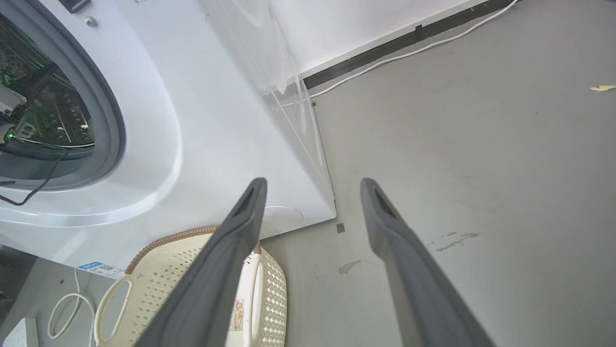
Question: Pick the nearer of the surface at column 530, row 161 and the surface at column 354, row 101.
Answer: The surface at column 530, row 161.

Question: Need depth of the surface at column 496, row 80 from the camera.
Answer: Depth: 0.558 m.

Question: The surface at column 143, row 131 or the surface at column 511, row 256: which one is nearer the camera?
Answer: The surface at column 143, row 131.

